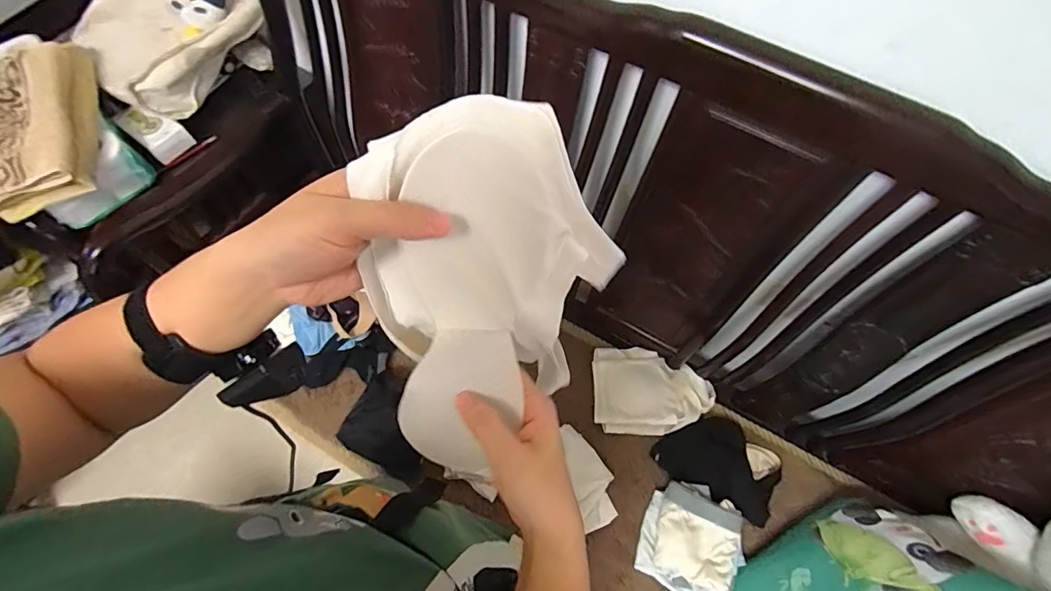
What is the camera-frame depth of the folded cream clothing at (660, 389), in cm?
97.7
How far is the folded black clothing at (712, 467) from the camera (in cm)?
93.1
